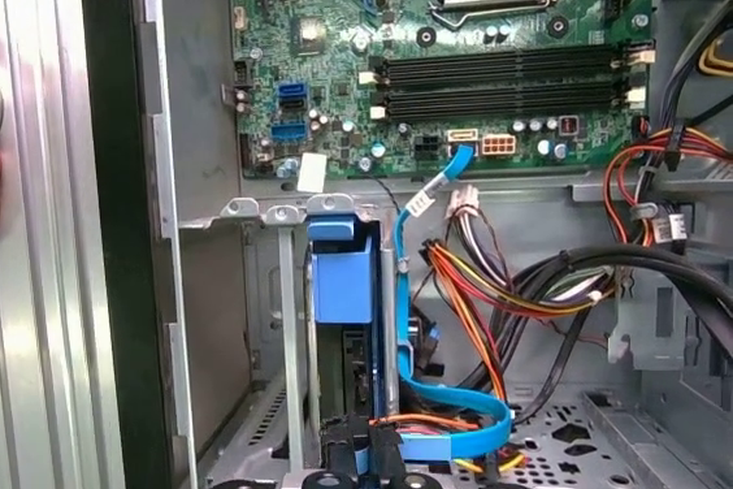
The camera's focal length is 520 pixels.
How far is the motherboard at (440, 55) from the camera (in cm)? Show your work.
True size: about 24.5 cm
Edges: (234, 55), (653, 55)
Apparent size = 653 - 234 = 419 px
Distance = focal length * true size / apparent size = 520 * 24.5 / 419 = 30.4 cm
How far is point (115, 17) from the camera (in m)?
0.179
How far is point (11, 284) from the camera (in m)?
0.401
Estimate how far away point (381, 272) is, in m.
0.204
